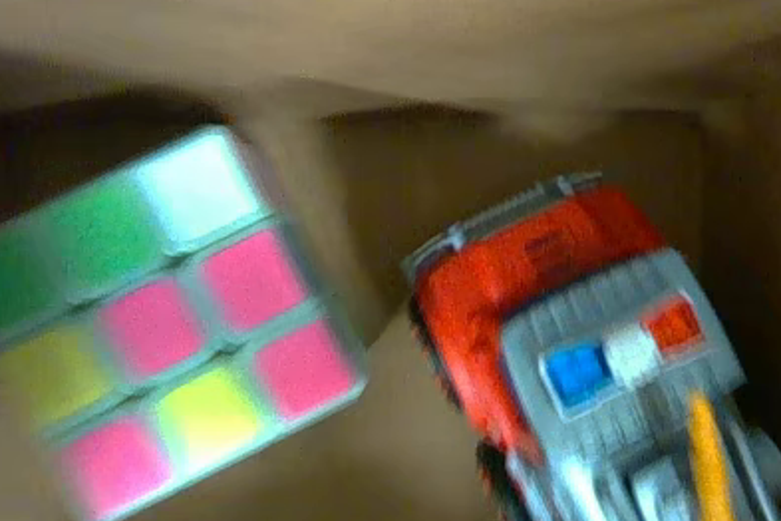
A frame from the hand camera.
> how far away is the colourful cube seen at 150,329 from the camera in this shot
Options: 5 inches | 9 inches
5 inches
